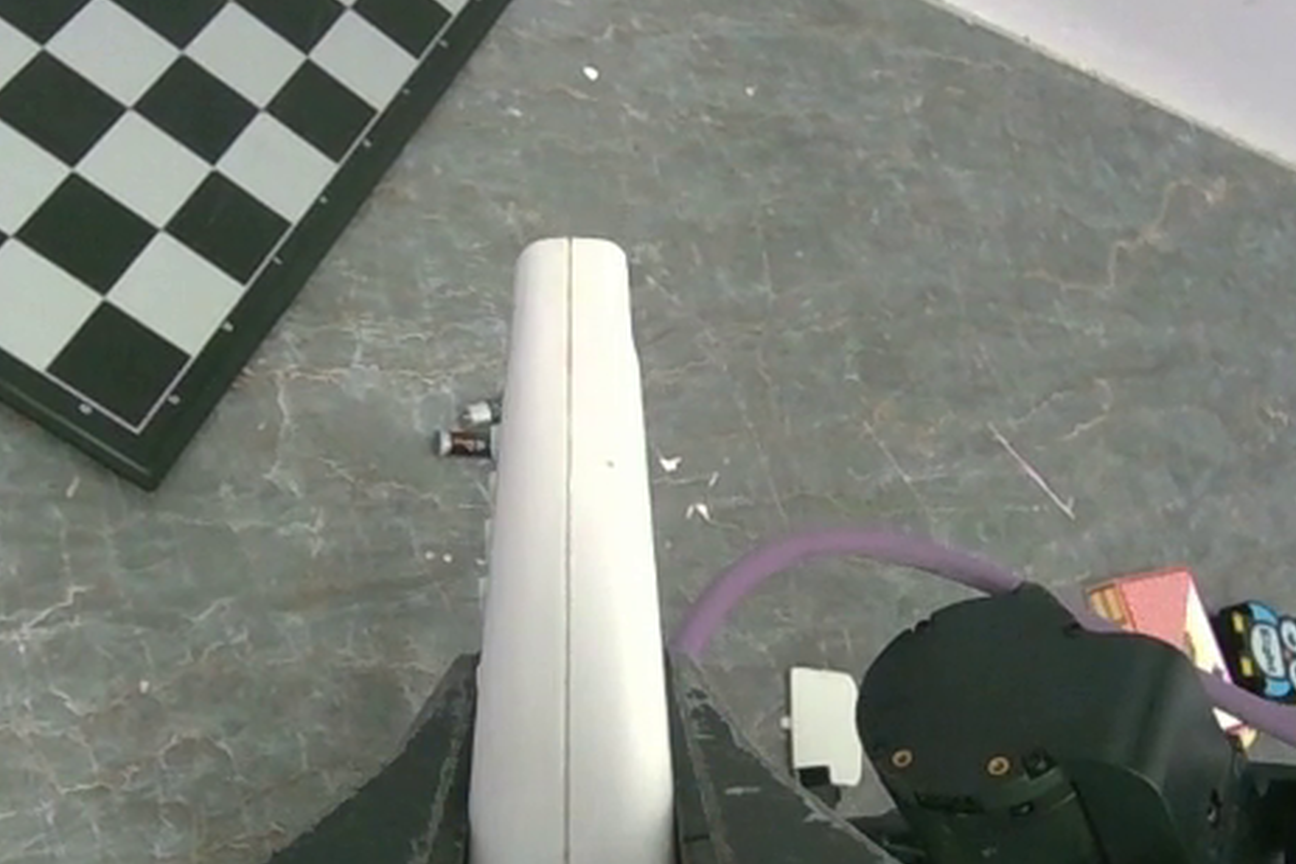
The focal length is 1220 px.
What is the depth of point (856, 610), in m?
0.56
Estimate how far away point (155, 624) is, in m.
0.41
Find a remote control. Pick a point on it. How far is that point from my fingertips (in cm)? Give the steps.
Where the fingertips would meet: pixel (579, 682), depth ≈ 14.9 cm
Remote control: pixel (573, 554), depth ≈ 11.9 cm
Ahead = object depth - fingertip depth = 11.9 - 14.9 = -3.0 cm
Right of the fingertips ≈ 0.0 cm
Down from the fingertips ≈ -1.6 cm
Straight-line distance = √(ahead² + right² + down²) = √((-3.0)² + 0.0² + (-1.6)²) = 3.4 cm
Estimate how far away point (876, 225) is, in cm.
65.1
